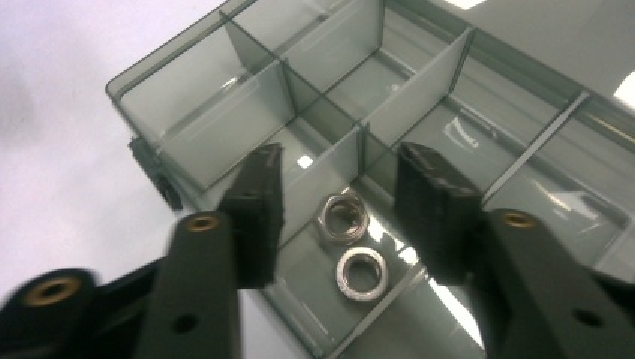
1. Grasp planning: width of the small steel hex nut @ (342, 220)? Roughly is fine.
That'd be about 1 inch.
